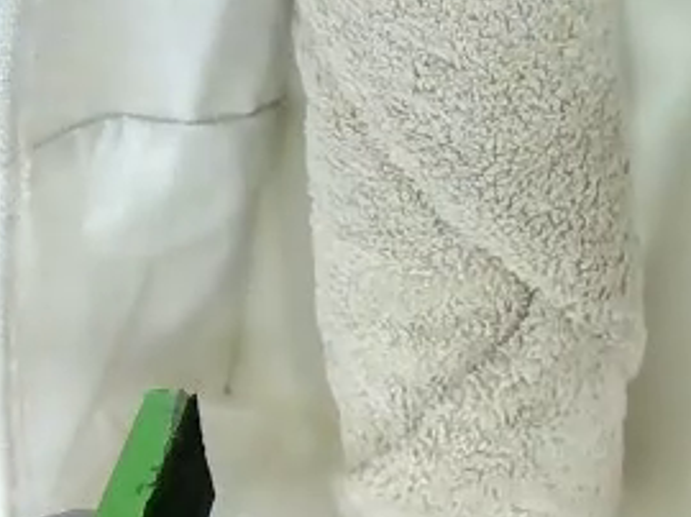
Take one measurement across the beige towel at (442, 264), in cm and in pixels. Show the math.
Physical size ≈ 8.6 cm
Edge pixels: (315, 275), (636, 249)
Apparent size = √((636 - 315)² + (275 - 249)²) = 322 px
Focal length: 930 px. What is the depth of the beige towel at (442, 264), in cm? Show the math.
Depth = focal length × physical size / apparent size = 930 × 8.6 / 322 = 24.8 cm
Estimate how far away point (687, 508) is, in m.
0.312
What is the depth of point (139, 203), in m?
0.265
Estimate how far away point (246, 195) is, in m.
0.319
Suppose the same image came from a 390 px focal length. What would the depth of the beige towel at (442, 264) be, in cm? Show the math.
Depth = focal length × physical size / apparent size = 390 × 8.6 / 322 = 10.4 cm
